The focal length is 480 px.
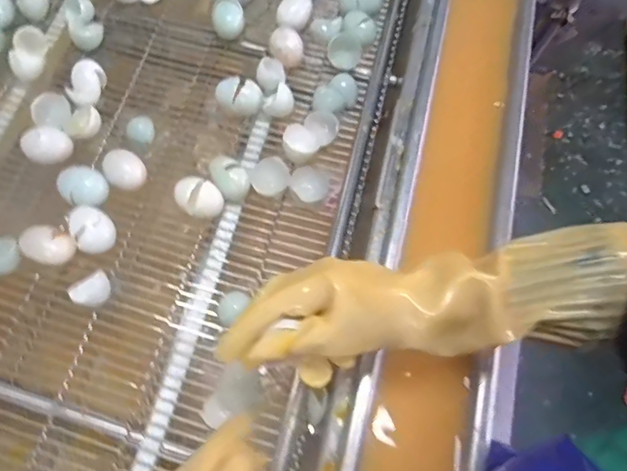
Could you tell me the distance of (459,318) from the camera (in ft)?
1.104

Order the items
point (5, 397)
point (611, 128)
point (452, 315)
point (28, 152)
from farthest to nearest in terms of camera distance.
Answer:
point (611, 128) → point (28, 152) → point (5, 397) → point (452, 315)

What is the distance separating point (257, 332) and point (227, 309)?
0.569 feet

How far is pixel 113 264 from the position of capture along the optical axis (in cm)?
54.0

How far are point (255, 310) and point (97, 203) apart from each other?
0.292 m

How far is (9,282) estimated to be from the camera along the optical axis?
514mm

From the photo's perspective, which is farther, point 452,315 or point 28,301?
point 28,301

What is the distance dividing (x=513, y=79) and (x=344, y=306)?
398 mm

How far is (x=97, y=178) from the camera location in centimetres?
54.4

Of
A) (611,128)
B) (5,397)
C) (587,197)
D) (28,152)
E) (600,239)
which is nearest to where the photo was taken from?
(600,239)

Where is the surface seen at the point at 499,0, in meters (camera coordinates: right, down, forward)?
(0.261, -0.336, 0.723)

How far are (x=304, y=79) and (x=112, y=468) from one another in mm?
535

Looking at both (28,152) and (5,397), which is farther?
(28,152)

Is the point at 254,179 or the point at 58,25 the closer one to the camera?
the point at 254,179

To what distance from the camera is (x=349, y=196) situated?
0.588 m

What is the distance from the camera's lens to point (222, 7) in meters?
0.647

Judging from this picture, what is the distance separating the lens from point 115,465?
0.467m

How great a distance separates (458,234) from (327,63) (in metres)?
0.404

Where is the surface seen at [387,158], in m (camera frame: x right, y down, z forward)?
(0.084, -0.089, 0.575)

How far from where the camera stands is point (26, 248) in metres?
0.508

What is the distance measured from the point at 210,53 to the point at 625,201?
1.638 m

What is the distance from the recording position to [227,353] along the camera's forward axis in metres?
0.361

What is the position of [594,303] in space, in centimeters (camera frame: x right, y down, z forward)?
(18.8, 4.6, 35.2)
